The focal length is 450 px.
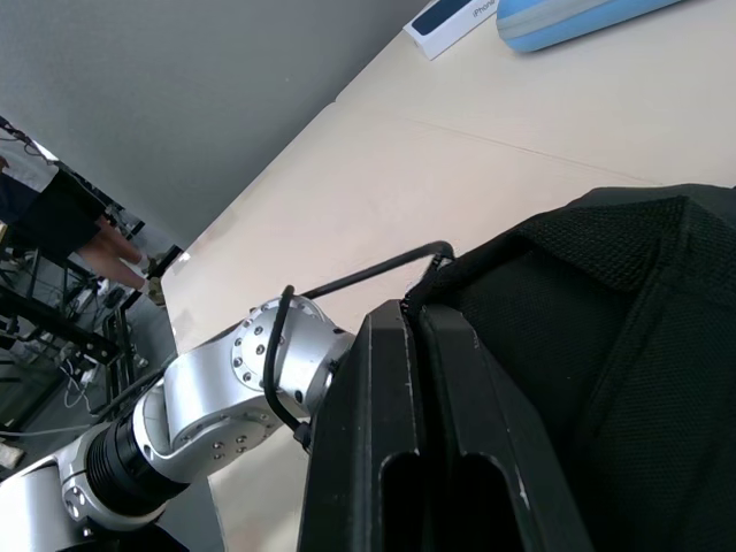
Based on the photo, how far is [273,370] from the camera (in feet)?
0.733

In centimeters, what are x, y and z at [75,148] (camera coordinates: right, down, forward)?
(-42.8, -18.4, 63.4)

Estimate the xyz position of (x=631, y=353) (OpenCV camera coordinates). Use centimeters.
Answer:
(4.8, 1.4, 8.4)

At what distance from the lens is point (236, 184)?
2.474ft

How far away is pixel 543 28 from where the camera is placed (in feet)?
1.421

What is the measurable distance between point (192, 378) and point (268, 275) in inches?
10.57

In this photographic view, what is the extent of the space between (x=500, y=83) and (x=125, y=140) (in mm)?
534

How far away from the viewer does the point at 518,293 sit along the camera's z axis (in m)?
0.102

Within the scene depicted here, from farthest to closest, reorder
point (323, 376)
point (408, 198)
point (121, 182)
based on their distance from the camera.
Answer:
1. point (121, 182)
2. point (408, 198)
3. point (323, 376)

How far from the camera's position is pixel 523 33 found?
44.6 cm

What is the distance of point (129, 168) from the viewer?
679 mm

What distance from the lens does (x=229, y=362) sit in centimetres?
23.9

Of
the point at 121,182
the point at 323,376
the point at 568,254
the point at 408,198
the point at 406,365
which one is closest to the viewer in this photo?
the point at 406,365

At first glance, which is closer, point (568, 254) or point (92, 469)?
point (568, 254)

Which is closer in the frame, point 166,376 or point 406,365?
point 406,365

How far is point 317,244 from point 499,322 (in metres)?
0.389

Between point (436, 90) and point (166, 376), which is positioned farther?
point (436, 90)

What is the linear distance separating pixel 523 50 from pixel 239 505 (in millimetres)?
493

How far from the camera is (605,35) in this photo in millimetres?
407

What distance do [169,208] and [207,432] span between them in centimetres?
59.1

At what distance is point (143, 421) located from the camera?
24.3cm

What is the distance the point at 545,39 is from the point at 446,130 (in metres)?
0.128

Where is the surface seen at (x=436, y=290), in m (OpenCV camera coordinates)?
(0.015, 0.003, 0.105)
